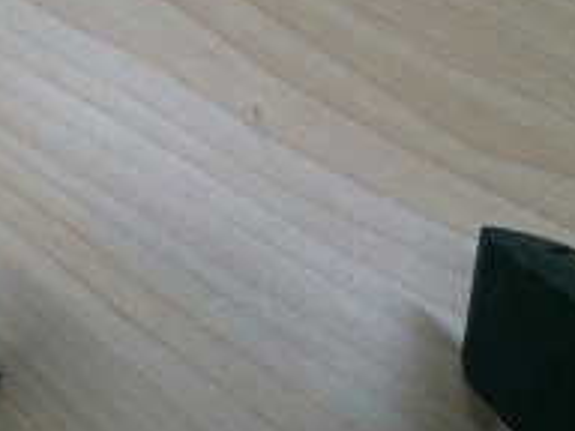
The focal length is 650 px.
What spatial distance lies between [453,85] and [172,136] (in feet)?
0.192

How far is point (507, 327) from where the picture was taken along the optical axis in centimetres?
8.7

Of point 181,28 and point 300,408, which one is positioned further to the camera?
point 181,28

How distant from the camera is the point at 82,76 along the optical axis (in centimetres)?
12.7

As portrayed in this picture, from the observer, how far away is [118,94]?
0.414 feet

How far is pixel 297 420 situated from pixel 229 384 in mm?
12

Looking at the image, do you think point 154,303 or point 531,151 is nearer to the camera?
point 154,303

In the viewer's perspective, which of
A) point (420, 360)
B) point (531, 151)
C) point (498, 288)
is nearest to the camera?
point (498, 288)

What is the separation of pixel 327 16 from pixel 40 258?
8.1 centimetres

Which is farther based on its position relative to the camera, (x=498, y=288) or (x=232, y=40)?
(x=232, y=40)

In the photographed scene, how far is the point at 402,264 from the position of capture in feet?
0.385

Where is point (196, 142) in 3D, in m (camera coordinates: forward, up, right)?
(0.123, 0.014, -0.018)

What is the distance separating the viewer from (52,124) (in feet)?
0.394

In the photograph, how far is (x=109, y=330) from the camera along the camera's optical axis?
103 millimetres

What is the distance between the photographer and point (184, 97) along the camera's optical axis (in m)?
0.128

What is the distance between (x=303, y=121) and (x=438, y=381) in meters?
0.054

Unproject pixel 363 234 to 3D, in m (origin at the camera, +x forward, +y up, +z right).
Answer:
(0.119, -0.003, 0.013)

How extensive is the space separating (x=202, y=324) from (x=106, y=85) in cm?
5.4

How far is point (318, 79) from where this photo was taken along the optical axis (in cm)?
13.6

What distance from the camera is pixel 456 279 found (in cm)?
11.8

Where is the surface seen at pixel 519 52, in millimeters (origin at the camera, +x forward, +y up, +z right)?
(147, 34, 48)

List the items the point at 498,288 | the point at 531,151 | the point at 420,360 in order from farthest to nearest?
the point at 531,151 → the point at 420,360 → the point at 498,288

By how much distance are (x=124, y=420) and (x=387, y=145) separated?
71 millimetres
